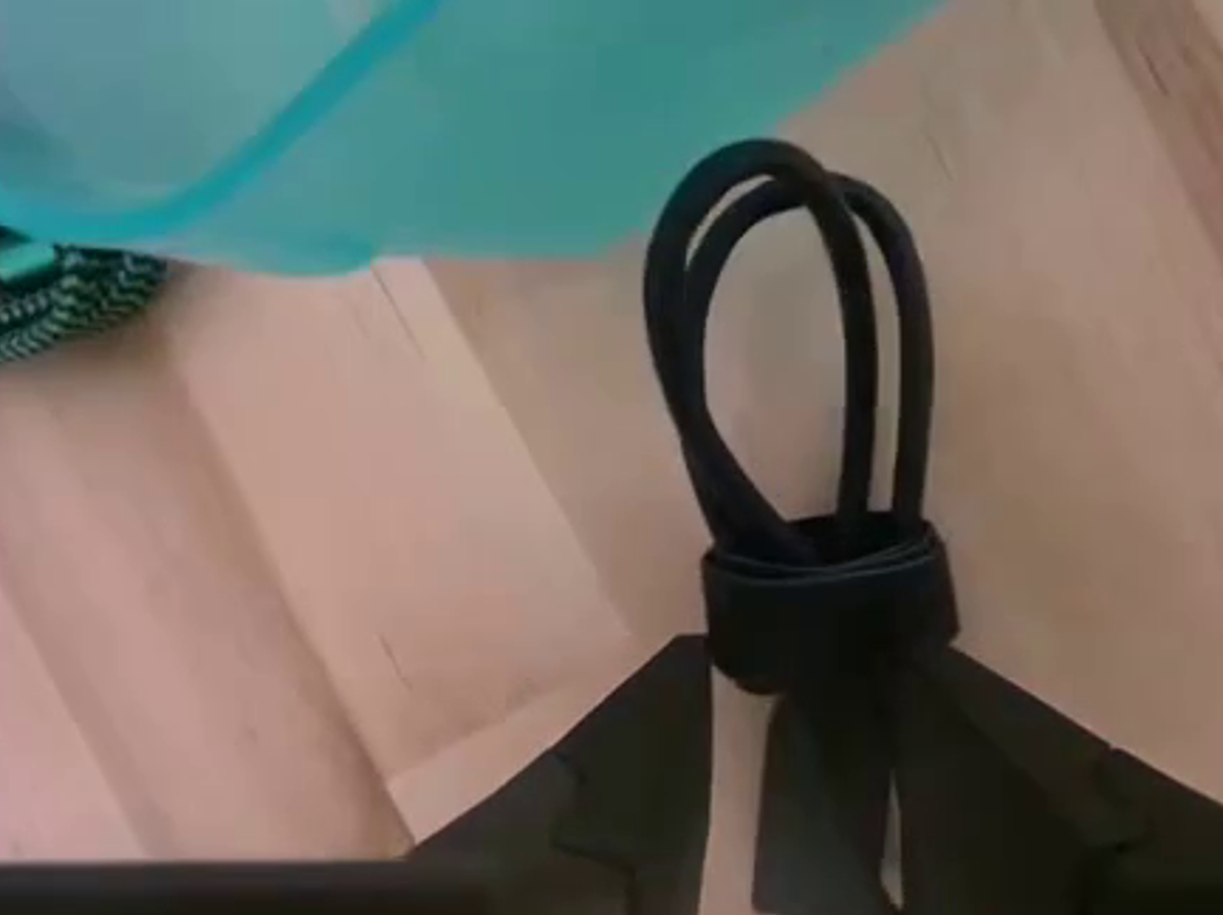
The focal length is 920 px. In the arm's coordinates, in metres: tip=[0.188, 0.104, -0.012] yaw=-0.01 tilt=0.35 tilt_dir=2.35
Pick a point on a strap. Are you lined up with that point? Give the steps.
Strap: pixel (823, 600)
Where the gripper would land: (813, 669)
Gap right in the picture ≈ 0.002 m
Gap up in the picture ≈ 0.011 m
Picture right, in the arm's axes = (cos(yaw), sin(yaw)) = (cos(-0.01), sin(-0.01)) = (1.000, -0.010)
Picture up, in the arm's axes = (-sin(yaw), cos(yaw)) = (0.010, 1.000)
Move = gap right × picture right + gap up × picture up = 0.002 × (1.000, -0.010) + 0.011 × (0.010, 1.000) = (0.002, 0.011) m
Target = tip + move = (0.188, 0.104) + (0.002, 0.011) = (0.190, 0.115) m
Length of the move = √(0.002² + 0.011²) = 0.011 m
Lined up (within 0.02 m)? 0.011 < 0.02, so yes
